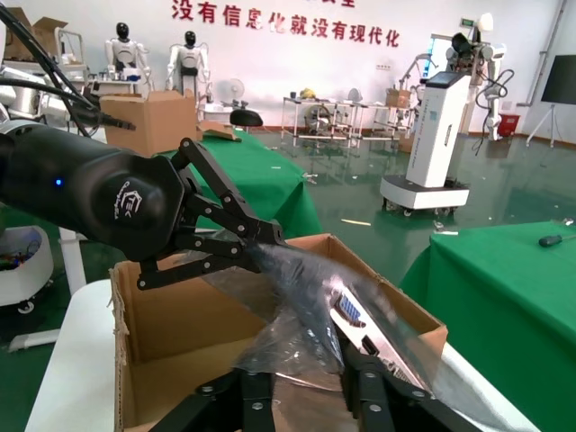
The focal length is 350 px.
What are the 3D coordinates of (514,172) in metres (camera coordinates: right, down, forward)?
(3.061, -0.627, 4.768)

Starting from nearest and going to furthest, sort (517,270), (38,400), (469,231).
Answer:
(38,400) → (517,270) → (469,231)

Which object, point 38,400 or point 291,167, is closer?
point 38,400

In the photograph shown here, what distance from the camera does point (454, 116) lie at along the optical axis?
2.762 metres

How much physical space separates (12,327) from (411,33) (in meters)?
6.332

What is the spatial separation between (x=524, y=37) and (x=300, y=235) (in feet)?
23.450

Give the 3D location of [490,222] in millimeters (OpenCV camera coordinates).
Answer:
(1721, 38, 3000)

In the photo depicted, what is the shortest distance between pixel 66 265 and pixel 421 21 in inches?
247.63

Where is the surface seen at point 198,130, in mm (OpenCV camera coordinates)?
(-485, -463, 1869)

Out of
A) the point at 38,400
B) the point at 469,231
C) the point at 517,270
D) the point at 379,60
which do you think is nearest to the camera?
the point at 38,400

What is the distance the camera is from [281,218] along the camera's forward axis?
1524 mm

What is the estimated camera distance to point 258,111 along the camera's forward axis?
5.502m

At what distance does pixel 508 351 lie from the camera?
77.0 centimetres

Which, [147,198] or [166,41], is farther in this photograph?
[166,41]

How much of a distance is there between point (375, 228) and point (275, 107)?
11.257ft

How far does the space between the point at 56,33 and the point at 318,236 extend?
10.554 feet

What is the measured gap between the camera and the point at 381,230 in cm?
274.9

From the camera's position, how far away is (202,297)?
0.495 metres

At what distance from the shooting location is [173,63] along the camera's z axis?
4.801 m

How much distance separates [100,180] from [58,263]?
214.3cm

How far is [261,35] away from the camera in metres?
5.092

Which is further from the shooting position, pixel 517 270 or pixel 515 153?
pixel 515 153

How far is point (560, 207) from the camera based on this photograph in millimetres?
3556
